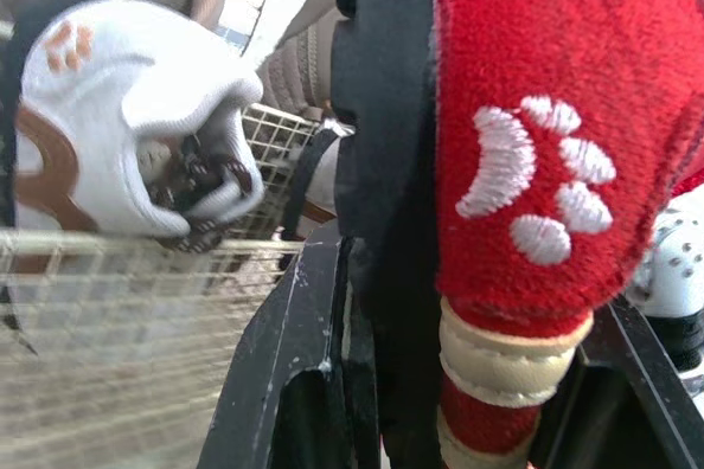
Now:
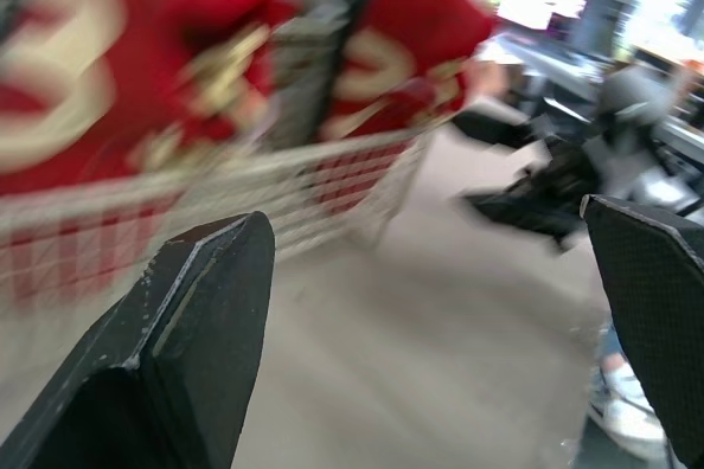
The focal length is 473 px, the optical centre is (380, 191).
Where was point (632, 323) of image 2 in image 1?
on the gripper
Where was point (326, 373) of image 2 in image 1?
out of view
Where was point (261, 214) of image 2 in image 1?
on the gripper
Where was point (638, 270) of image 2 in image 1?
on the gripper
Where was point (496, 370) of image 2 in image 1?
out of view
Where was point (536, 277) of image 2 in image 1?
out of view
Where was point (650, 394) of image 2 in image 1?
on the gripper
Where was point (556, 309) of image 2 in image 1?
out of view
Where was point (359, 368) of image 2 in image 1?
out of view
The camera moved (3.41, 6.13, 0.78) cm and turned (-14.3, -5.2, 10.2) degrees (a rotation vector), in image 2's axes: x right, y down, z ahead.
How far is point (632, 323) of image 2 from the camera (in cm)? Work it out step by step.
Match in image 1: it moves with the camera, so can't triangulate
Depth: about 8.1 cm
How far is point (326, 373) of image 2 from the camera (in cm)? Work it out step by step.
Match in image 1: out of view, so can't triangulate
Depth: about 22.8 cm
